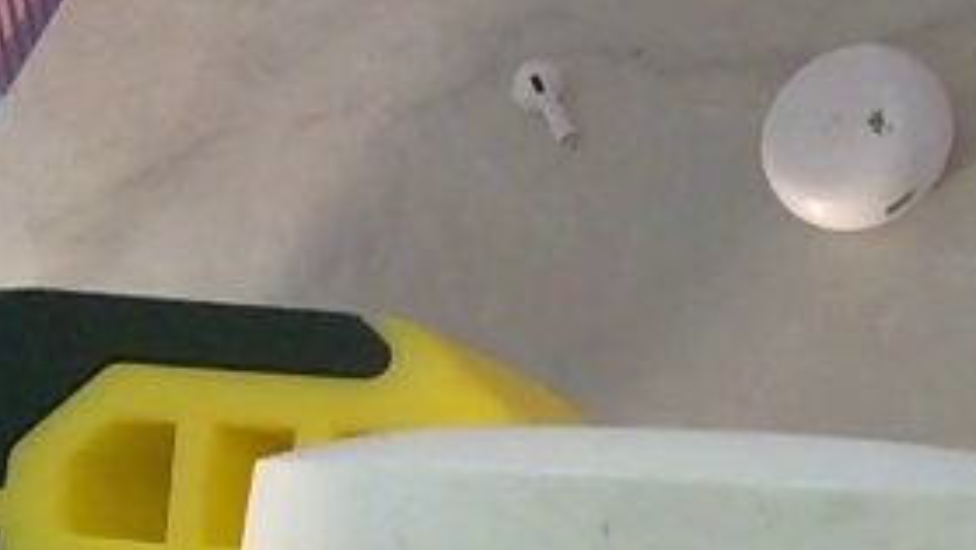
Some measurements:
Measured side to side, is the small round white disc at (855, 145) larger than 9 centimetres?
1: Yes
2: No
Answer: 2: No
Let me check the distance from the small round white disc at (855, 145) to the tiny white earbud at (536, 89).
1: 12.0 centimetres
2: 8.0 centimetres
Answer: 1: 12.0 centimetres
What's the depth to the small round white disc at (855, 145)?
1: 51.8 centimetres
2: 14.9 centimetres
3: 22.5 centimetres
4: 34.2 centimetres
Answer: 4: 34.2 centimetres
